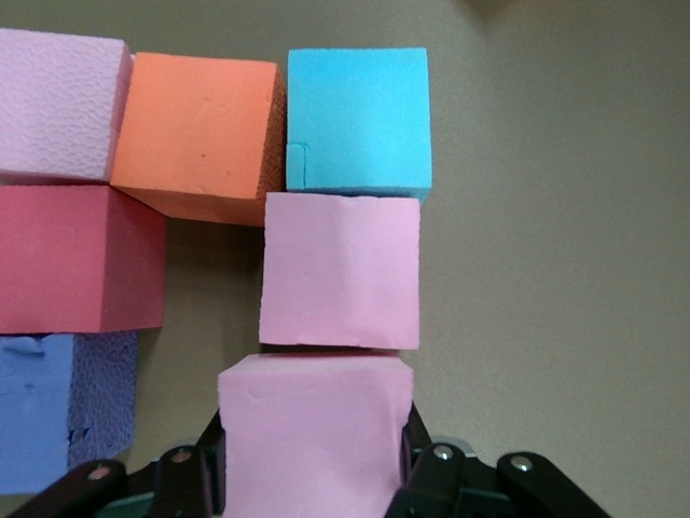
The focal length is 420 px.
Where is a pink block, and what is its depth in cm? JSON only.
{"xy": [341, 261], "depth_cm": 16.3}
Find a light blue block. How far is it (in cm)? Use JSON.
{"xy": [358, 101], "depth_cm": 17.1}
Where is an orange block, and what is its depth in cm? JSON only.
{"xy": [199, 153], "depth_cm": 16.9}
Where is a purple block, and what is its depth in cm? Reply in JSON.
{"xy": [63, 81], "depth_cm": 16.6}
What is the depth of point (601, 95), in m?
0.234
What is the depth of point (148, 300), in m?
0.202
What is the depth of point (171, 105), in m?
0.172
